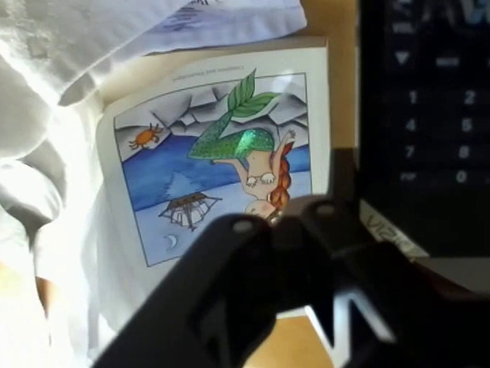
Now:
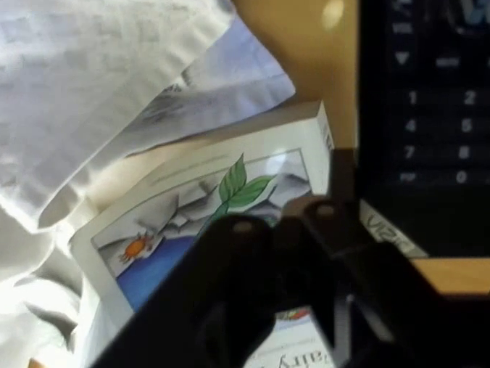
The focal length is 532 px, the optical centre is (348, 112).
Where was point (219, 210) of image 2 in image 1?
[224, 117]
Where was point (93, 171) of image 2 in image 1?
[115, 62]
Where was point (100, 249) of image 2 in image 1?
[116, 130]
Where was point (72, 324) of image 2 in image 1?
[43, 220]
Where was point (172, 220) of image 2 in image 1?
[182, 118]
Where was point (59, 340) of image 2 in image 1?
[21, 238]
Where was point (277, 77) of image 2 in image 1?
[294, 8]
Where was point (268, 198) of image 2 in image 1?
[269, 114]
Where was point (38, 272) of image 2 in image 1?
[23, 159]
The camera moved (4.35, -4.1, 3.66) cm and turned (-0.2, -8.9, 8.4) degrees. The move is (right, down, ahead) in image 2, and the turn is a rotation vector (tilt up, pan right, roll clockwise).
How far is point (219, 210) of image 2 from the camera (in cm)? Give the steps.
In image 1: (224, 117)
Lens distortion: small
Corrected for the turn = (224, 117) rotated by (0.2, 8.9, -8.4) degrees = (310, 127)
Shift in x = 310 - 219 = 91 px
Pixels from centre = 310 - 348 = -38 px
Depth = (focal length × move right - pixels from centre × move ahead) / shift = (532 × 4.35 - (-38) × 3.66) / 91 = (2314.2 - (-139.08)) / 91 = 2453.28 / 91 = 27.0 cm
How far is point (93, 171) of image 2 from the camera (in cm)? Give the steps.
In image 1: (115, 62)
Lens distortion: small
Corrected for the turn = (115, 62) rotated by (0.2, 8.9, -8.4) degrees = (203, 90)
Shift in x = 203 - 93 = 110 px
Pixels from centre = 203 - 348 = -145 px
Depth = (focal length × move right - pixels from centre × move ahead) / shift = (532 × 4.35 - (-145) × 3.66) / 110 = (2314.2 - (-530.7)) / 110 = 2844.9 / 110 = 25.9 cm
